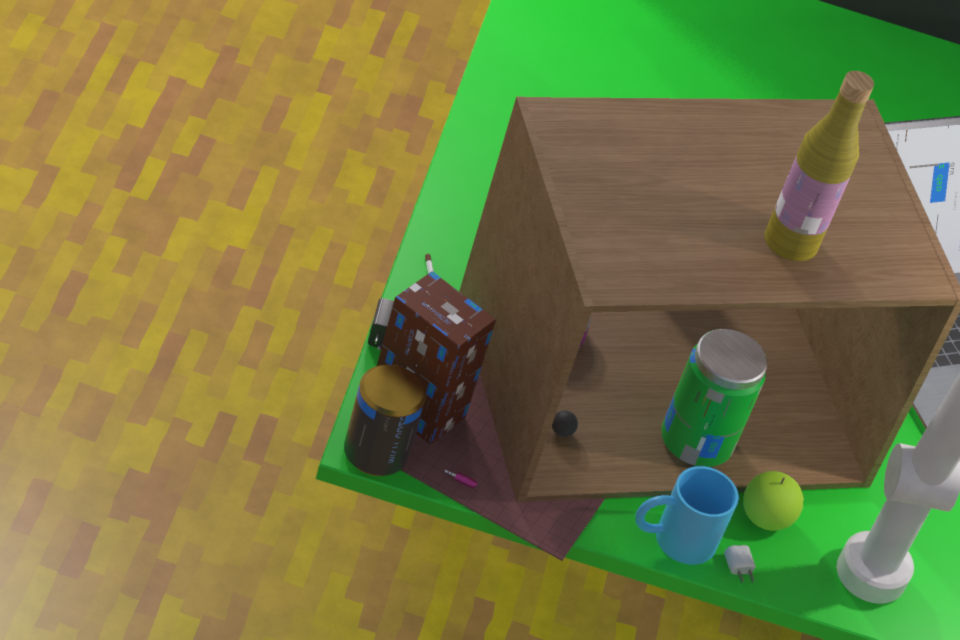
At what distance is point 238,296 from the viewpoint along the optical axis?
4091 mm

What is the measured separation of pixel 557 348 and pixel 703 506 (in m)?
0.297

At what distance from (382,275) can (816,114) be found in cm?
155.4

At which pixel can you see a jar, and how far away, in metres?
[714, 397], 2.683 metres

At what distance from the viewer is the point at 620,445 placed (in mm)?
2769

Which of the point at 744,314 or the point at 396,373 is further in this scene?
the point at 744,314

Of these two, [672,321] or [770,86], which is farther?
[770,86]

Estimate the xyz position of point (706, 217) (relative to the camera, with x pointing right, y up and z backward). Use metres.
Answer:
(0.243, 0.110, -2.593)

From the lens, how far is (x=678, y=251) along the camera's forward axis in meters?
2.548

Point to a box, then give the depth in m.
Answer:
(438, 349), 2.629 m

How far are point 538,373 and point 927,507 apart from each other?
17.43 inches

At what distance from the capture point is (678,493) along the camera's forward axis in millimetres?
2637

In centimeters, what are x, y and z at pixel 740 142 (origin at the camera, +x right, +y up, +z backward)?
(28.9, 19.7, -269.0)

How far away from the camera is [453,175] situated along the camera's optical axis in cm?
303.8

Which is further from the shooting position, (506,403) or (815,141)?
(506,403)

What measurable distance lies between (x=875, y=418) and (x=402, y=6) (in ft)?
7.033

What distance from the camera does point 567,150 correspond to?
2.620m

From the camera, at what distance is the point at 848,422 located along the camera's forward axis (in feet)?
9.344

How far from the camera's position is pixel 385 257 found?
422.7 centimetres
